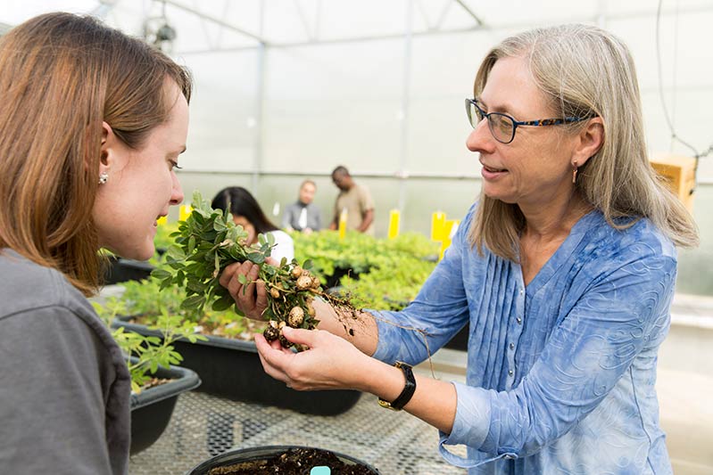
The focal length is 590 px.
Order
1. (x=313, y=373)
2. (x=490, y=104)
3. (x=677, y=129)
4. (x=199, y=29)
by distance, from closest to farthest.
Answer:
1. (x=313, y=373)
2. (x=490, y=104)
3. (x=677, y=129)
4. (x=199, y=29)

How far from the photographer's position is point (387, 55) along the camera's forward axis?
8289 millimetres

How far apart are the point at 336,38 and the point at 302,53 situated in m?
0.67

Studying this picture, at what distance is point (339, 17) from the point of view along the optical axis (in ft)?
28.2

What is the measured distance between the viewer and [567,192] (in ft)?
4.40

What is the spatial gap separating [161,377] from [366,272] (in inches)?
77.3

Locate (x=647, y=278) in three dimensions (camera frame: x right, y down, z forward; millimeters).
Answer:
(570, 80, 1147)

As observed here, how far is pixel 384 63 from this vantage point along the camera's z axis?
832 centimetres

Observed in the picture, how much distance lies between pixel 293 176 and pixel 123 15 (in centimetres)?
326

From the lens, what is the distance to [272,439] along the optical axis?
1.49 meters

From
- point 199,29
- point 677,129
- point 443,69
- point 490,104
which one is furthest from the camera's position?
point 199,29

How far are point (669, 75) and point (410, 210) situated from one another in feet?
11.3

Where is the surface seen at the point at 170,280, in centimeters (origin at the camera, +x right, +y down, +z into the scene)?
(-43, 10, 136)

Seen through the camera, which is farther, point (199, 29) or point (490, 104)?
point (199, 29)

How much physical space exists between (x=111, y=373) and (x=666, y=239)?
1.07m

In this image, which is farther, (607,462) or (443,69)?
(443,69)

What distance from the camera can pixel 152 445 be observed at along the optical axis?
4.77 ft

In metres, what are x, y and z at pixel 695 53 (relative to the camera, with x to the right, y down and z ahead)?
(3.55, -1.93, 6.14)

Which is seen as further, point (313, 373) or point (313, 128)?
point (313, 128)

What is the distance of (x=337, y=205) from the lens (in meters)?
7.21

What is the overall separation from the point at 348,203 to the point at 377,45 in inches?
105

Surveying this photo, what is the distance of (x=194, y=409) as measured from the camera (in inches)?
65.7

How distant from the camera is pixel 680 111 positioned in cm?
630
